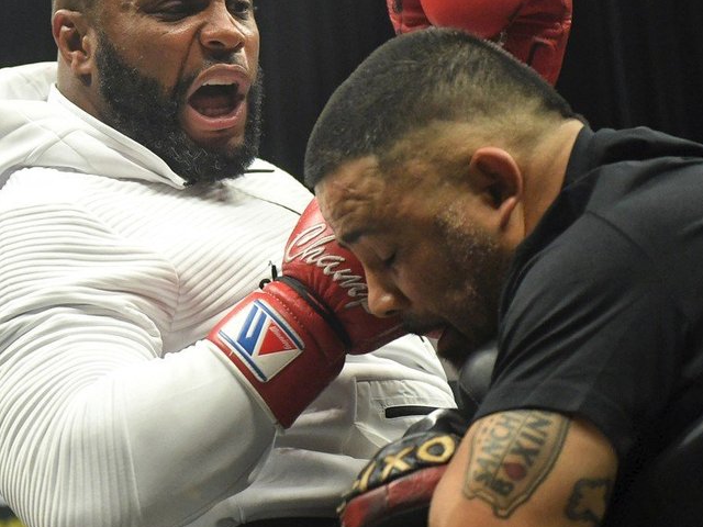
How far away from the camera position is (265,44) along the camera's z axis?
183 inches

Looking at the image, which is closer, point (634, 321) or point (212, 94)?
point (634, 321)

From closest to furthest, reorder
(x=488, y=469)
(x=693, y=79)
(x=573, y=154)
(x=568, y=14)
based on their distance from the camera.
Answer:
(x=488, y=469)
(x=573, y=154)
(x=568, y=14)
(x=693, y=79)

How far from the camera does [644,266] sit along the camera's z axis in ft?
3.56

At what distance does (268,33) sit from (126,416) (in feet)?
11.3

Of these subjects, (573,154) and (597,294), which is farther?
(573,154)

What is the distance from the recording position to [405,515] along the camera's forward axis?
113 cm

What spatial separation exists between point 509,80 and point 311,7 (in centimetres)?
341

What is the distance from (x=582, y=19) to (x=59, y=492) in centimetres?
319

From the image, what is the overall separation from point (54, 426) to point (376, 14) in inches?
130

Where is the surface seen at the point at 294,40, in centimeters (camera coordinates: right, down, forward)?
(-20, -81, 464)

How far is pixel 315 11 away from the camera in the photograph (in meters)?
4.64

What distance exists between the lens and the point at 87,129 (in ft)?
5.79

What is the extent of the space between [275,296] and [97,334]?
0.21 meters

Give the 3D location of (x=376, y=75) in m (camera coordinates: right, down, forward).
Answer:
(0.03, -0.19, 1.34)

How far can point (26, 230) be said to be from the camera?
1.56m

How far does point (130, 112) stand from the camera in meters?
1.83

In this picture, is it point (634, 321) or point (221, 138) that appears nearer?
point (634, 321)

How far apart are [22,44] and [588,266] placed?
419 cm

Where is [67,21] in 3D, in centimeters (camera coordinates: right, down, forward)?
(-42, -36, 190)

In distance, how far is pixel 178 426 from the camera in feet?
4.52

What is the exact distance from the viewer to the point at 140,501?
1371mm

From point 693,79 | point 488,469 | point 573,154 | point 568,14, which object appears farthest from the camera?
point 693,79
